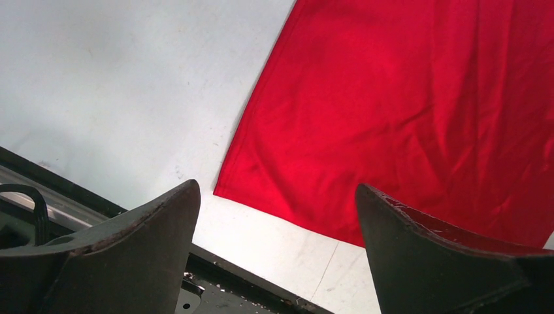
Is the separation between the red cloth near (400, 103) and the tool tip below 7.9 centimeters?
nope
